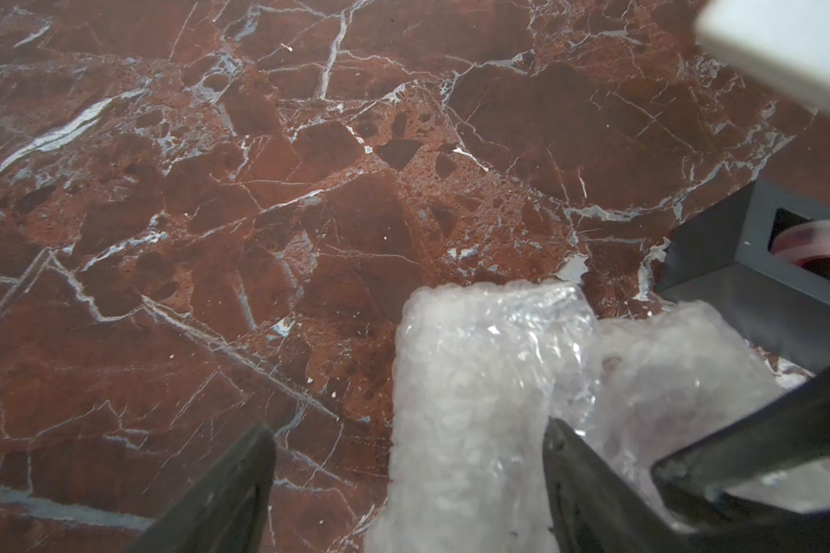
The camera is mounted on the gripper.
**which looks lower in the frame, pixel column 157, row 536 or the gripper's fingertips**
Pixel column 157, row 536

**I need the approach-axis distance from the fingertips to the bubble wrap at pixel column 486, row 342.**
1.7cm

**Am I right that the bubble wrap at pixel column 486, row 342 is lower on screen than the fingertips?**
No

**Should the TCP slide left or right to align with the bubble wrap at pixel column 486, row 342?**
Right

